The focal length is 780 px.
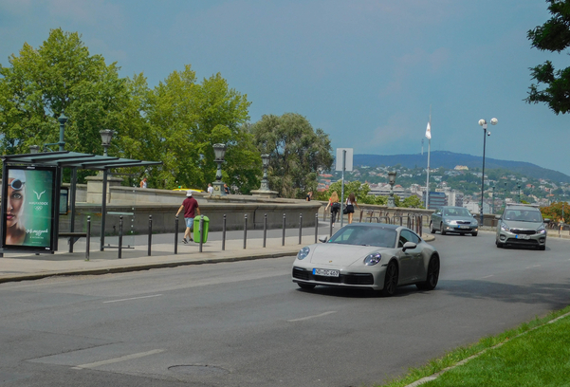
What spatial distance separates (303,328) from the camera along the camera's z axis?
9.88m

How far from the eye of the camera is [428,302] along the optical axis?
13353mm

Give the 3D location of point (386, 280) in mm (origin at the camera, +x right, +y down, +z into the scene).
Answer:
(1798, 1538, 13849)

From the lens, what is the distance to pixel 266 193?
1923 inches

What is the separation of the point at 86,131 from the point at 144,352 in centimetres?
6113

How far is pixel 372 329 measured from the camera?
10090mm

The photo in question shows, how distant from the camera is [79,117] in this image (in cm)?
6623

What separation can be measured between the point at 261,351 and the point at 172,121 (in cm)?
7289

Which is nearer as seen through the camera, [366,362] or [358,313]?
[366,362]

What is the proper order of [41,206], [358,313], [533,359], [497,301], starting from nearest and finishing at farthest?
[533,359] → [358,313] → [497,301] → [41,206]

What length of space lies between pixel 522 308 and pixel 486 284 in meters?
4.00

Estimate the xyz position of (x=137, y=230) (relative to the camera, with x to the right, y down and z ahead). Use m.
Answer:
(-5.19, 1.29, 27.55)

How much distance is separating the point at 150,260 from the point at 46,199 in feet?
9.19

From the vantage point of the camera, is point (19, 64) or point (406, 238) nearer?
point (406, 238)

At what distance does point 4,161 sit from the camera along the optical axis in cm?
1745

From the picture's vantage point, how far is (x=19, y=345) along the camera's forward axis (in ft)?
26.3

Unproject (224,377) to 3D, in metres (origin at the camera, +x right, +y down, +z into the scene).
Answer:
(-0.54, 1.63, 6.90)

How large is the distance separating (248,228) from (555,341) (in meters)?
26.2

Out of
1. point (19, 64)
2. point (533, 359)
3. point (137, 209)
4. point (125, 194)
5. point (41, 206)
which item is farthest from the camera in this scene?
point (19, 64)

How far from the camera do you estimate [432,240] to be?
112ft

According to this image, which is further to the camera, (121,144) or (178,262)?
(121,144)

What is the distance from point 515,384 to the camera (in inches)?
253

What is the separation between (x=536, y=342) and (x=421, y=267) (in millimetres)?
6612
